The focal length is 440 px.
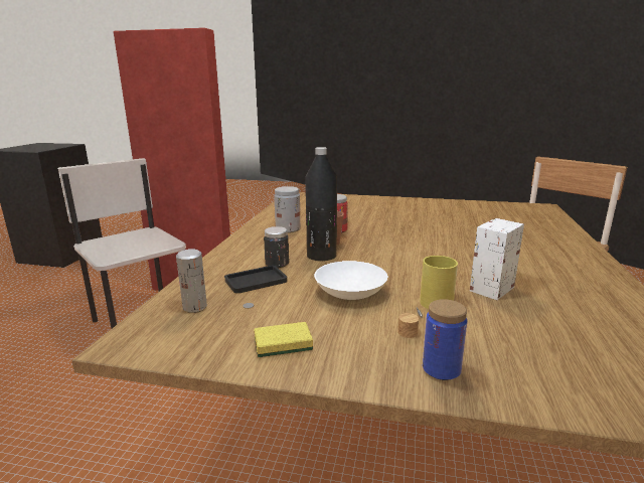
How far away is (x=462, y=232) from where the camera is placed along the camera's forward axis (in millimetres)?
1470

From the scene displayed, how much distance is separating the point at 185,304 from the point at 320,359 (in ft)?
1.128

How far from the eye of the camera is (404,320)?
0.865 meters

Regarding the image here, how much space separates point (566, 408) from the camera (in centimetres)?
67.9

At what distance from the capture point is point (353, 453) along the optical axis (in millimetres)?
1547

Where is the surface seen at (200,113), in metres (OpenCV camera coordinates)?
(-0.641, -0.679, 2.318)

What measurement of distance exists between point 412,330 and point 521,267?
508 millimetres

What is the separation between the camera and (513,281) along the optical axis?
1.063m

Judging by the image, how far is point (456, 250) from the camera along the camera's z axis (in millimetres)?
1321

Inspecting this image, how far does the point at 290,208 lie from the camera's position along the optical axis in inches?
56.98

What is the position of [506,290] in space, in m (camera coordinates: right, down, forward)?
(0.440, 0.116, 1.043)

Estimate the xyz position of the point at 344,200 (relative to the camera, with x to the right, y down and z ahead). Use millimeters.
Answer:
(75, -134, 1444)

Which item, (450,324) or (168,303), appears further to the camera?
(168,303)

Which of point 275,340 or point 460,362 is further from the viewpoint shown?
point 275,340

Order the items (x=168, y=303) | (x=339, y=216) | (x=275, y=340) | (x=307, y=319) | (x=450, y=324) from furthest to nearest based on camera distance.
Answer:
(x=339, y=216) → (x=168, y=303) → (x=307, y=319) → (x=275, y=340) → (x=450, y=324)

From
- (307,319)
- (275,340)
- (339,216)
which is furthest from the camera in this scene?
(339,216)

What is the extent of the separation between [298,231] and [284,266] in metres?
0.306

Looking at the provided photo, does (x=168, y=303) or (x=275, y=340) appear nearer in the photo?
(x=275, y=340)

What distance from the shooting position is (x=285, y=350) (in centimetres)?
81.8

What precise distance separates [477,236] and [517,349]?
0.926ft

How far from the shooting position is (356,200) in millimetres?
1879

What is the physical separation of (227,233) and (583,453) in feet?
6.504

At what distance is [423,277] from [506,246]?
0.650ft
